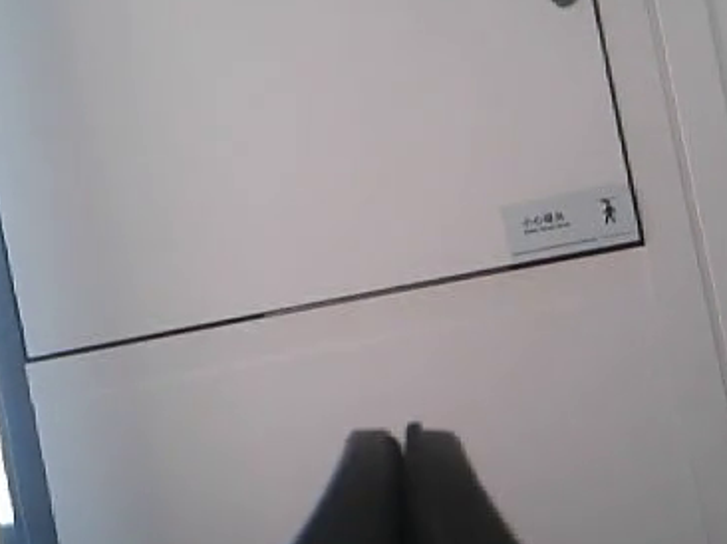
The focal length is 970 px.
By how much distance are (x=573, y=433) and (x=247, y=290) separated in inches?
16.99

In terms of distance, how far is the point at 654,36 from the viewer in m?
1.144

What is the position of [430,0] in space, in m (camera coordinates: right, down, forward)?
(0.081, -0.330, 1.179)

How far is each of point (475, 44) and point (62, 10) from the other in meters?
0.519

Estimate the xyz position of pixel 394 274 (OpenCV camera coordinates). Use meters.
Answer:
(0.038, 0.004, 1.193)

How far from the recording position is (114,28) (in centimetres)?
122.5

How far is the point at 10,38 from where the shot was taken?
4.074ft

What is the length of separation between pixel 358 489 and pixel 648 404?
1113mm

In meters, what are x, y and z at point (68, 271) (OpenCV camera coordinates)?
(-0.371, -0.002, 1.244)

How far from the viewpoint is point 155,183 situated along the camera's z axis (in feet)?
4.023

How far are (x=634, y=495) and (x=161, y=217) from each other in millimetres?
664

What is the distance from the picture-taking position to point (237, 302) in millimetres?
1218

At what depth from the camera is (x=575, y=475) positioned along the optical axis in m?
1.167

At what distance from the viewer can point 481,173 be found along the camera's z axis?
3.864 ft

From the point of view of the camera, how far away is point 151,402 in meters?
1.237

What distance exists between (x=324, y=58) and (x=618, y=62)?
0.355 meters

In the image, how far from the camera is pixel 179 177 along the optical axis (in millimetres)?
1222

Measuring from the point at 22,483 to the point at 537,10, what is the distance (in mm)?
847
